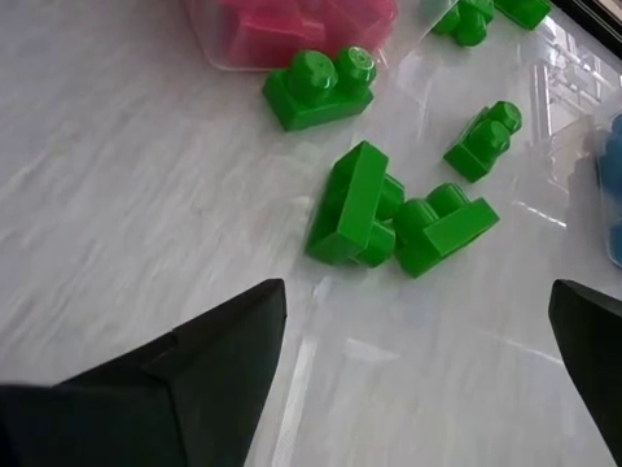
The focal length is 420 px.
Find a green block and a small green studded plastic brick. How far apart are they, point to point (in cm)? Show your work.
Green block: pixel (318, 92), depth ≈ 23.5 cm
Small green studded plastic brick: pixel (464, 23), depth ≈ 37.3 cm
Offset across the image ≈ 15.6 cm
Depth offset = 37.3 - 23.5 = 13.8 cm
Distance = √(offset across the image² + depth offset²) = √(15.6² + 13.8²) = 20.8 cm
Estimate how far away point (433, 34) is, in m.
0.379
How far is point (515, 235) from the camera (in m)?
0.321
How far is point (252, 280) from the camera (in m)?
0.202
